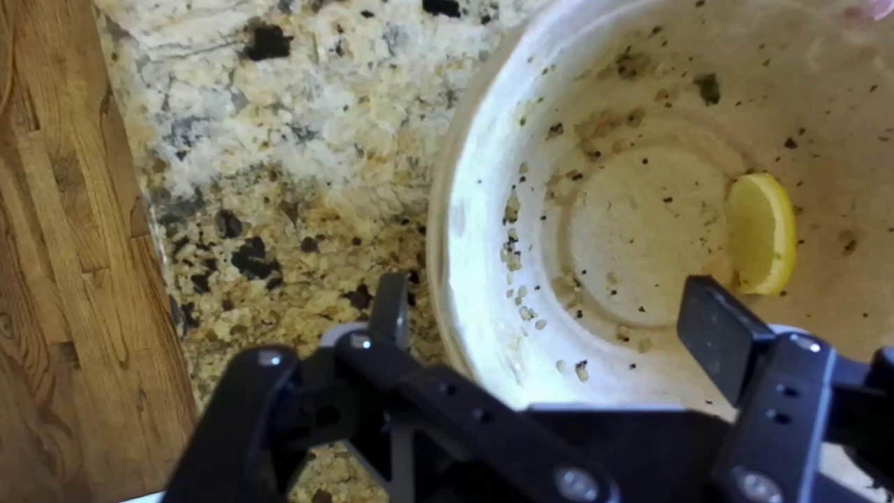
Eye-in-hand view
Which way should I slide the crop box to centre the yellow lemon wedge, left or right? Right.
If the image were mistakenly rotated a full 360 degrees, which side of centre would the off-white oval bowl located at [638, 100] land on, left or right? Right.
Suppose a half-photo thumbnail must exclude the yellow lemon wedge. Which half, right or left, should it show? Left.
